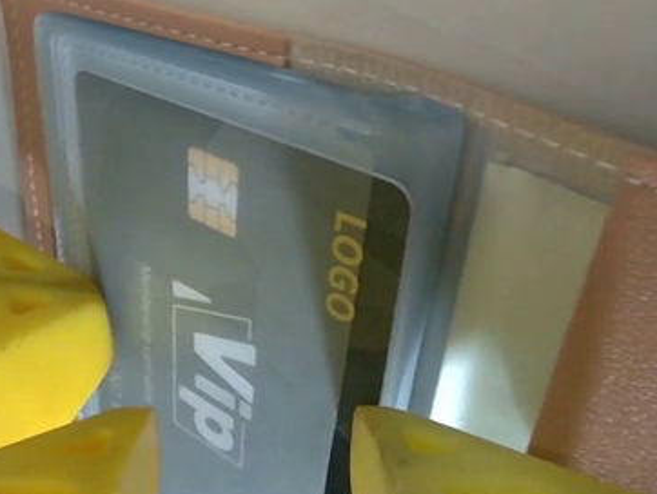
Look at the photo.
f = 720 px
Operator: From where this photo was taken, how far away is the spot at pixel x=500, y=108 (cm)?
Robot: ~8.1 centimeters
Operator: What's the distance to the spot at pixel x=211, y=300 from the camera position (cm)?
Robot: ~10.3 centimeters
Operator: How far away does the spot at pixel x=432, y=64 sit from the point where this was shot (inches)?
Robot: ~3.3 inches
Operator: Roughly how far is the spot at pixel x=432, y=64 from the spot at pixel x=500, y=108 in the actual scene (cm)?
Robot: ~1.0 centimeters
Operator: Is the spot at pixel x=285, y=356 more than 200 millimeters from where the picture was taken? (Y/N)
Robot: N
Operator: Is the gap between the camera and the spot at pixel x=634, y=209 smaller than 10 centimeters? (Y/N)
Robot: Y
